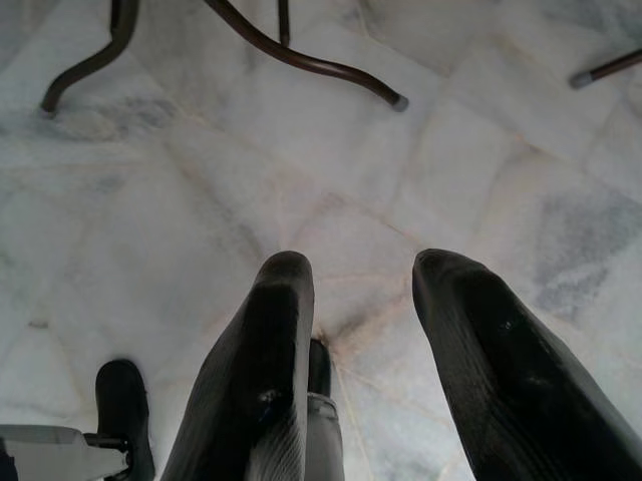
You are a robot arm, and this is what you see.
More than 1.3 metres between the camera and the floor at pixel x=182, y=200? no
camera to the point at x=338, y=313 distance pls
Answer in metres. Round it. 0.66 metres
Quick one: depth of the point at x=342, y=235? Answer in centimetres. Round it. 68 centimetres
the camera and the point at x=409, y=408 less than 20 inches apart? no
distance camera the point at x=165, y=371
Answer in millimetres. 640 millimetres
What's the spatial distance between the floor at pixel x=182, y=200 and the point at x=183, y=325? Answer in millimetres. 210 millimetres
